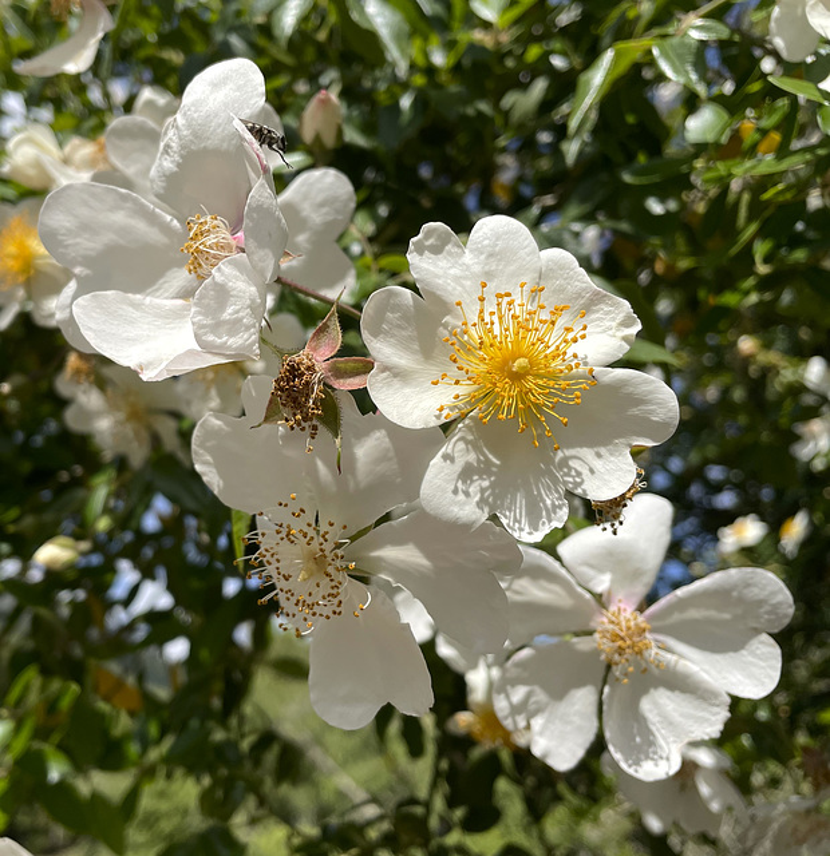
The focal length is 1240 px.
the pink tinted petal at (727, 627), width
Answer in cm. 2.7
I'm curious how wide the flower center at (516, 363) is. Answer in cm. 3.0
What's the depth to the white flower with yellow center at (354, 551), in cm? 26.4
How far are the pink tinted petal at (727, 627) and the white flower with yellow center at (354, 551) from each other, in cm? 9.2
I'd like the real length of the white flower with yellow center at (354, 551), please. Answer in cm. 7.4
how far is it the white petal at (446, 573) to the flower center at (516, 363)
Answer in cm. 4.4
